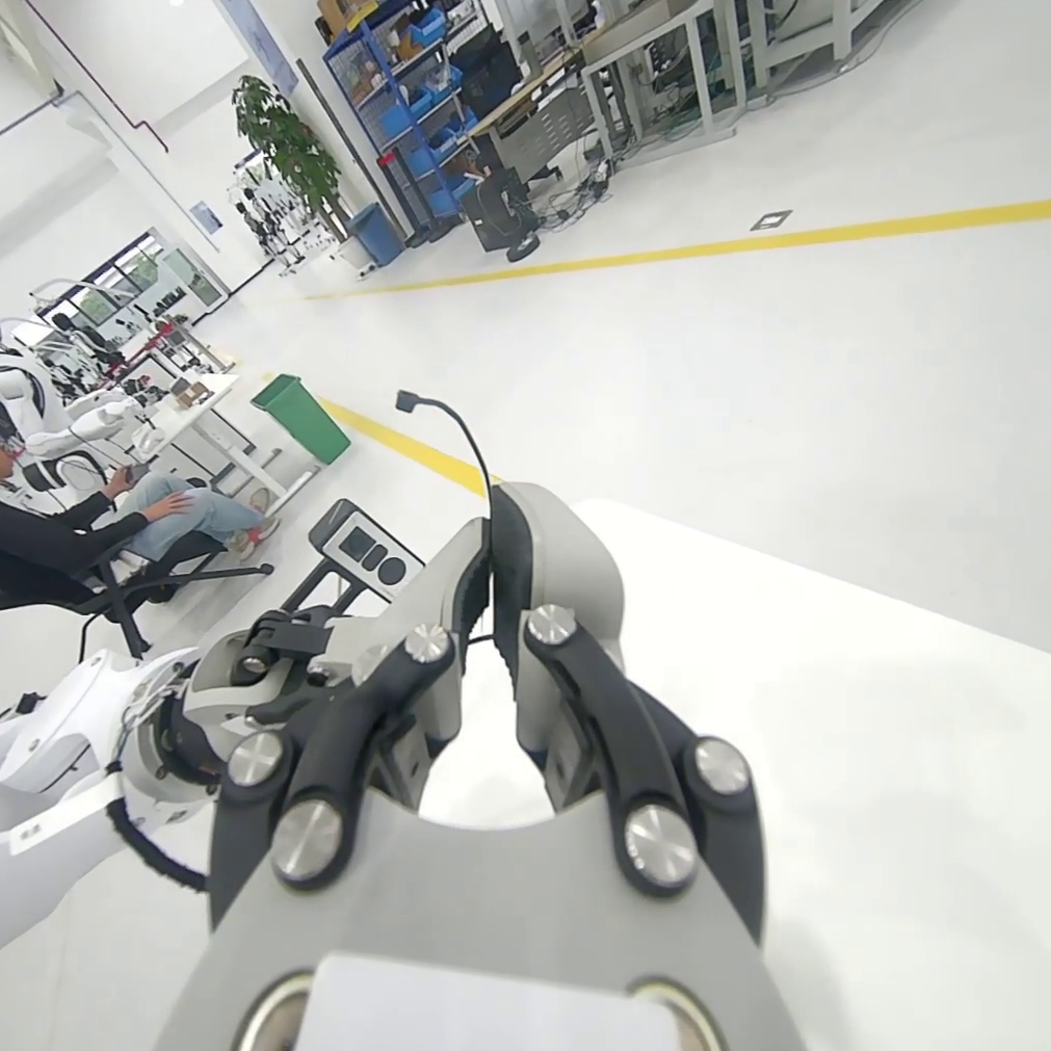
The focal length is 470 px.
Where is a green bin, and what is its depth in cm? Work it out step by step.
Location: (288, 401)
Opposite edges: (268, 383), (336, 456)
Size in pixels = sqrt((336 - 268)^2 + (456 - 383)^2) = 100 px
Actual size ≈ 49.8 cm
Distance = focal length * actual size / size in pixels = 470 * 49.8 / 100 = 234.1 cm
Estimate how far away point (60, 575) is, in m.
1.662
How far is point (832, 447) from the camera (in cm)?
118.2
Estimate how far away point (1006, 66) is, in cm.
183.1
